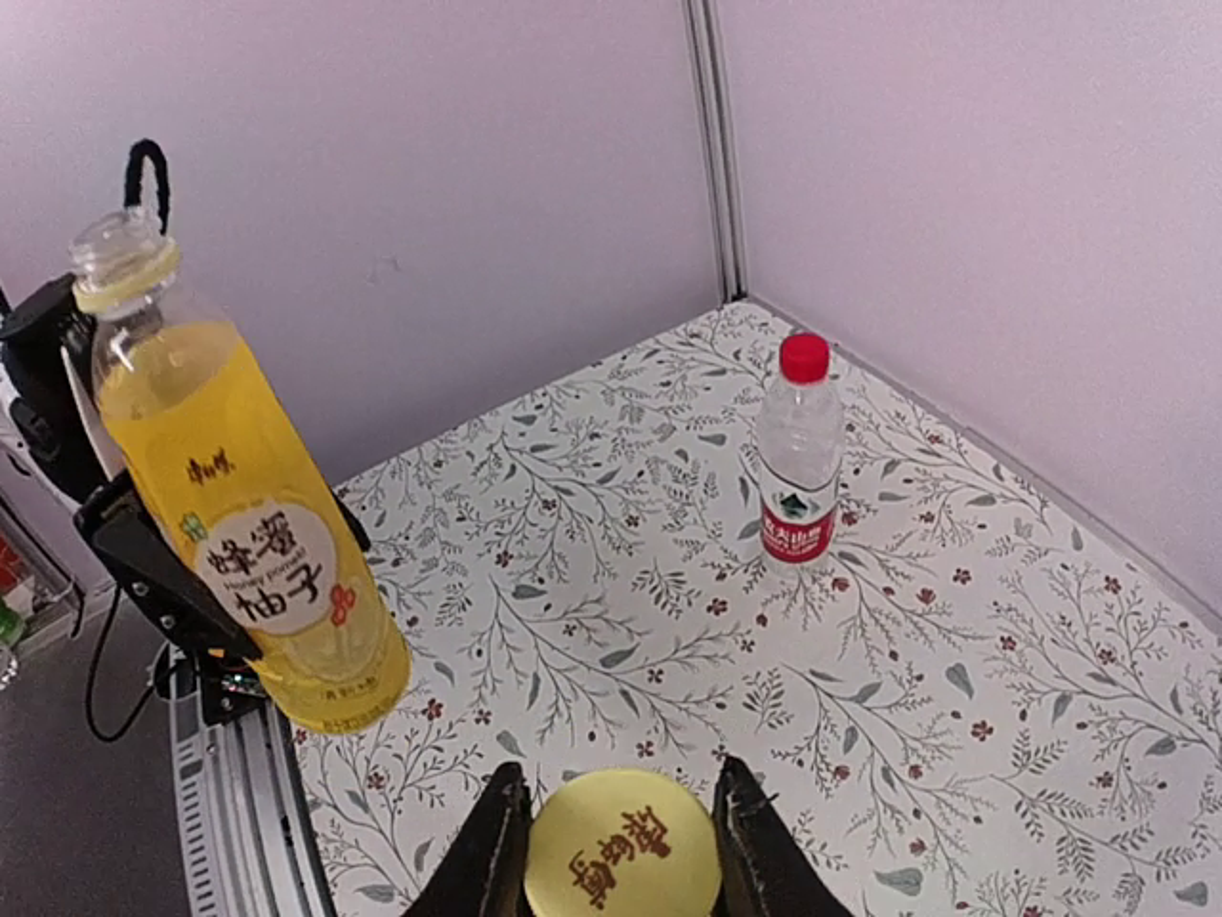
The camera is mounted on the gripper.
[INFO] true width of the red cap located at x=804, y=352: 0.030 m.
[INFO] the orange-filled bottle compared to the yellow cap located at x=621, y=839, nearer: The yellow cap.
